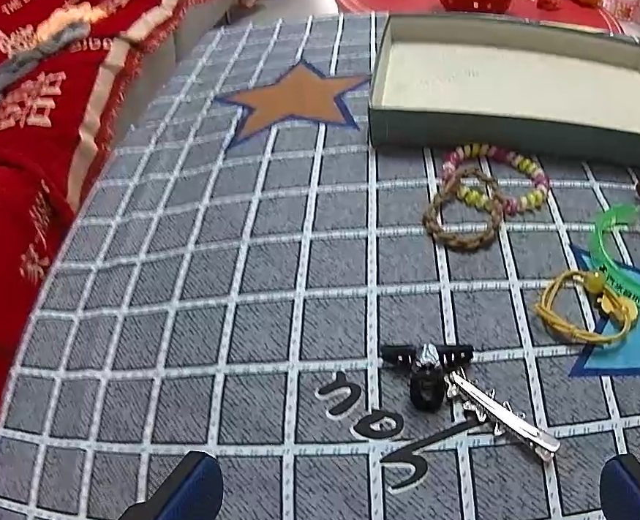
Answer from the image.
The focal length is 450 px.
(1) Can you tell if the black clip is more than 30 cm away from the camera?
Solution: No.
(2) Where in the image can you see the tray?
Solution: (540,119)
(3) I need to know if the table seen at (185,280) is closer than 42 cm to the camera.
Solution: Yes.
